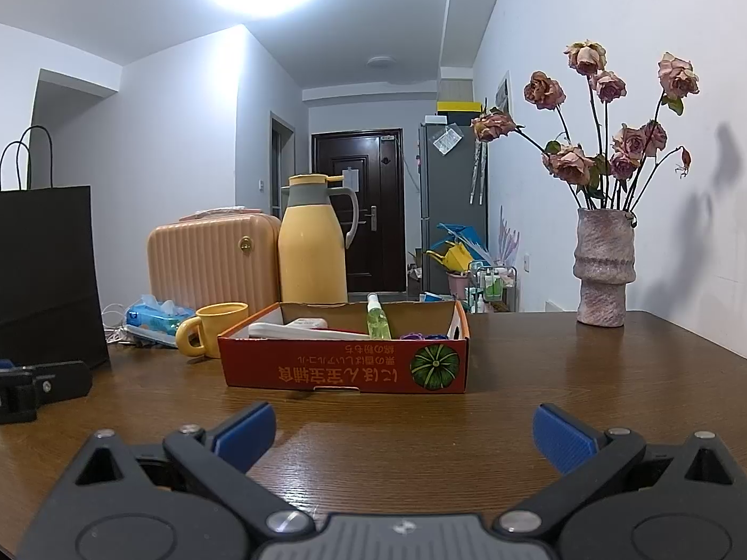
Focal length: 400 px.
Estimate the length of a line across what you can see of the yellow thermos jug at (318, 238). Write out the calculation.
Real size ≈ 14.9 cm
Edges: (279, 236), (351, 241)
Apparent size = √((351 - 279)² + (241 - 236)²) = 72 px
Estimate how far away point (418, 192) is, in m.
4.84
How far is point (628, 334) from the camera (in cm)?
69.0
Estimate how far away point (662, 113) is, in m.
0.71
